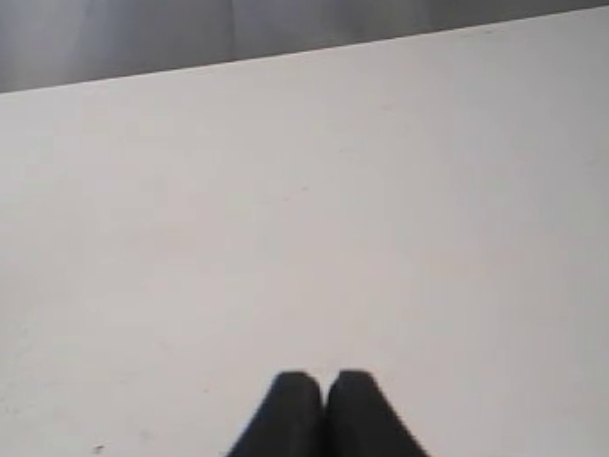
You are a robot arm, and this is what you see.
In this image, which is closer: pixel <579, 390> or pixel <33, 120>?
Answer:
pixel <579, 390>
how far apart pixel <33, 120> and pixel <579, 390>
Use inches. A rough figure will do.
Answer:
17 inches
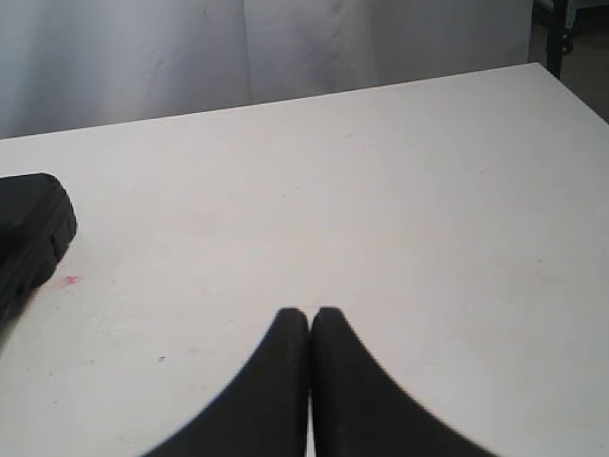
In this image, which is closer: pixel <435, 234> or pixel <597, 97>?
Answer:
pixel <435, 234>
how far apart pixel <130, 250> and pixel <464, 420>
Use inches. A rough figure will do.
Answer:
11 inches
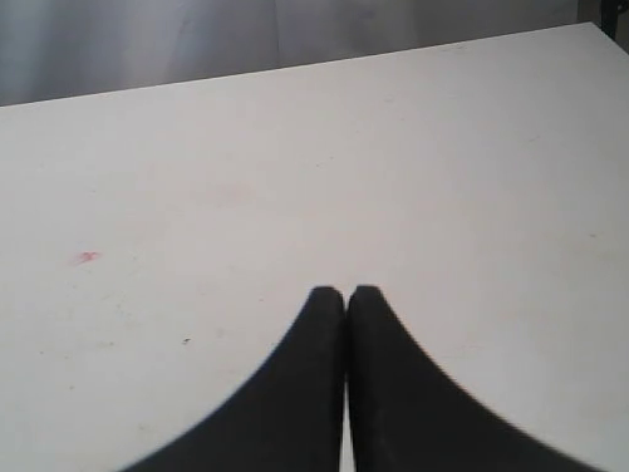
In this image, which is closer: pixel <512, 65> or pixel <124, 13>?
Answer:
pixel <512, 65>
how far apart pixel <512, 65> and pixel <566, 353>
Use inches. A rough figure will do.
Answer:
14 inches
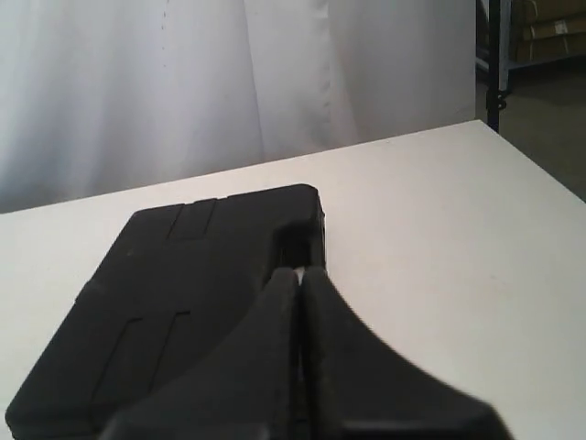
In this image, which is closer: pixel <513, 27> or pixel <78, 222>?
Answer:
pixel <78, 222>
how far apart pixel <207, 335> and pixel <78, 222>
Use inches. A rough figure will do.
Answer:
16 inches
